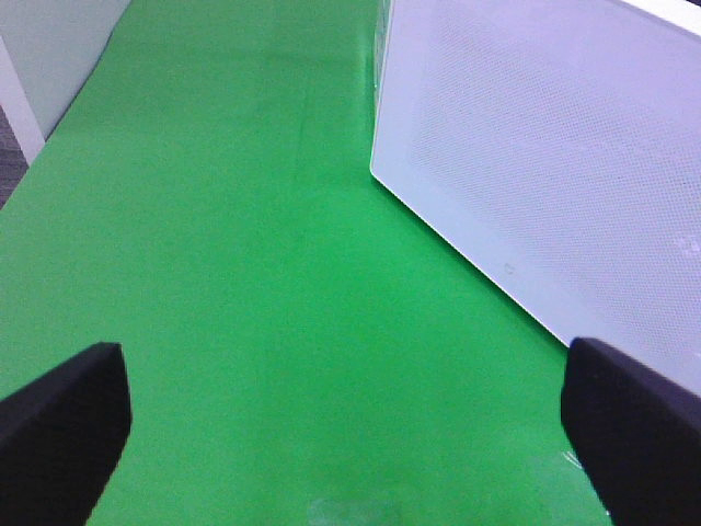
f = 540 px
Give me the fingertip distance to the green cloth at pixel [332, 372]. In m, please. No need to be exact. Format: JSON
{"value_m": 0.29}
